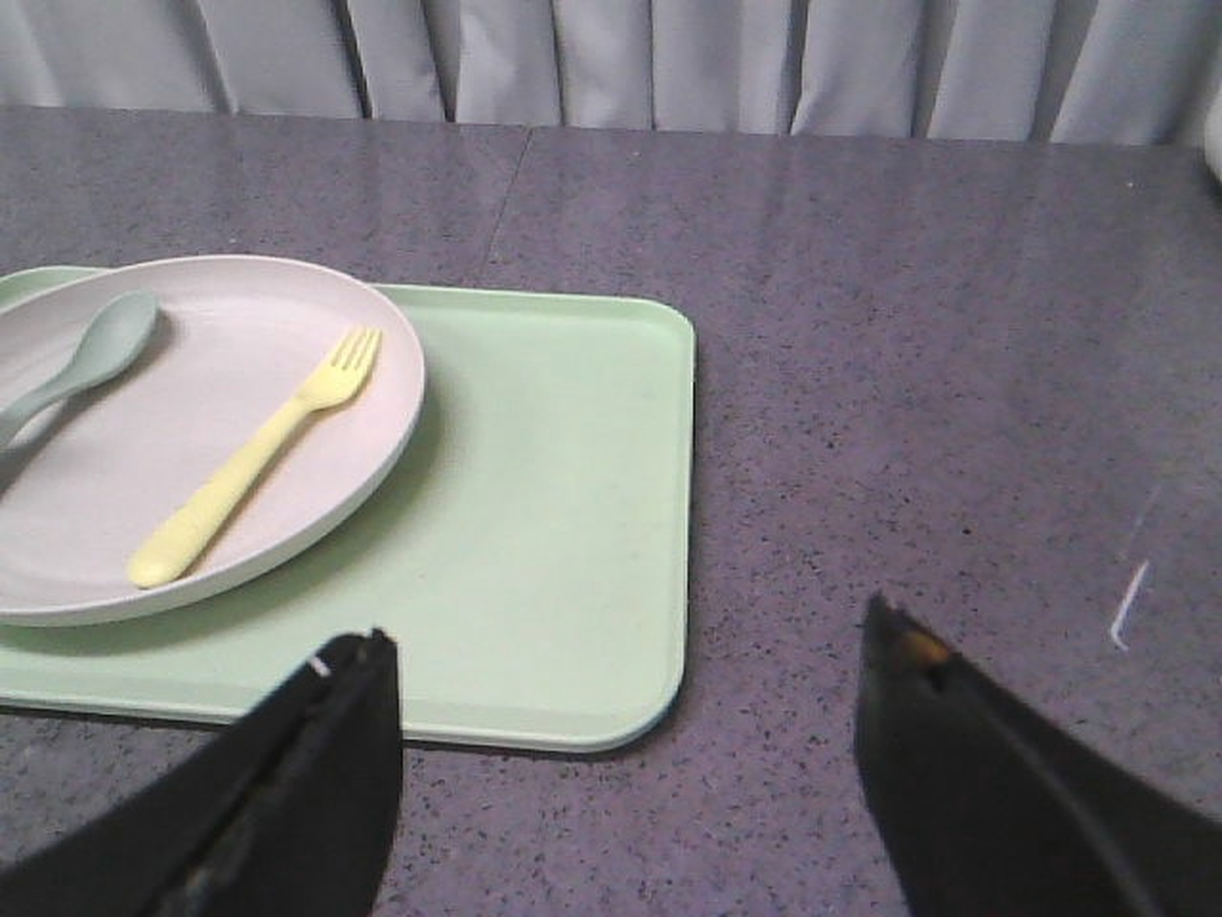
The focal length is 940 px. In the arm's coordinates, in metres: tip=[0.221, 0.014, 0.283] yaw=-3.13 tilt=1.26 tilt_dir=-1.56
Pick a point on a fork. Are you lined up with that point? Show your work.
Fork: pixel (180, 539)
Spot straight below the gripper: below the image
Offset right in the image ~ -0.169 m
Offset up in the image ~ 0.188 m
Image right, in the arm's axes = (cos(yaw), sin(yaw)) = (cos(-3.13), sin(-3.13)) = (-1.000, -0.012)
Image up, in the arm's axes = (-sin(yaw), cos(yaw)) = (0.012, -1.000)
Move = offset right * image right + offset up * image up = -0.169 * (-1.000, -0.012) + 0.188 * (0.012, -1.000) = (0.171, -0.186) m
New position = tip + move = (0.221, 0.014) + (0.171, -0.186) = (0.392, -0.172) m
Distance to move = sqrt(0.171**2 + (-0.186)**2) = 0.253 m
Lined up (within 0.02 m)? 0.253 >= 0.02, so no
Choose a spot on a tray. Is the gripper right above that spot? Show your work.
Tray: pixel (516, 553)
Spot straight below the gripper: below the image
Offset right in the image ~ -0.043 m
Offset up in the image ~ 0.191 m
Image right, in the arm's axes = (cos(yaw), sin(yaw)) = (cos(-3.13), sin(-3.13)) = (-1.000, -0.012)
Image up, in the arm's axes = (-sin(yaw), cos(yaw)) = (0.012, -1.000)
Move = offset right * image right + offset up * image up = -0.043 * (-1.000, -0.012) + 0.191 * (0.012, -1.000) = (0.045, -0.190) m
New position = tip + move = (0.221, 0.014) + (0.045, -0.190) = (0.266, -0.176) m
Distance to move = sqrt(0.045**2 + (-0.190)**2) = 0.195 m
Lined up (within 0.02 m)? 0.195 >= 0.02, so no
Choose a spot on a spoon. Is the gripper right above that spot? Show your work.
Spoon: pixel (117, 335)
Spot straight below the gripper: below the image
Offset right in the image ~ -0.237 m
Offset up in the image ~ 0.313 m
Image right, in the arm's axes = (cos(yaw), sin(yaw)) = (cos(-3.13), sin(-3.13)) = (-1.000, -0.012)
Image up, in the arm's axes = (-sin(yaw), cos(yaw)) = (0.012, -1.000)
Move = offset right * image right + offset up * image up = -0.237 * (-1.000, -0.012) + 0.313 * (0.012, -1.000) = (0.241, -0.310) m
New position = tip + move = (0.221, 0.014) + (0.241, -0.310) = (0.462, -0.296) m
Distance to move = sqrt(0.241**2 + (-0.310)**2) = 0.393 m
Lined up (within 0.02 m)? 0.393 >= 0.02, so no
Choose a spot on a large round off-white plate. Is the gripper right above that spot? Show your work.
Large round off-white plate: pixel (111, 459)
Spot straight below the gripper: below the image
Offset right in the image ~ -0.218 m
Offset up in the image ~ 0.243 m
Image right, in the arm's axes = (cos(yaw), sin(yaw)) = (cos(-3.13), sin(-3.13)) = (-1.000, -0.012)
Image up, in the arm's axes = (-sin(yaw), cos(yaw)) = (0.012, -1.000)
Move = offset right * image right + offset up * image up = -0.218 * (-1.000, -0.012) + 0.243 * (0.012, -1.000) = (0.221, -0.240) m
New position = tip + move = (0.221, 0.014) + (0.221, -0.240) = (0.442, -0.226) m
Distance to move = sqrt(0.221**2 + (-0.240)**2) = 0.326 m
Lined up (within 0.02 m)? 0.326 >= 0.02, so no
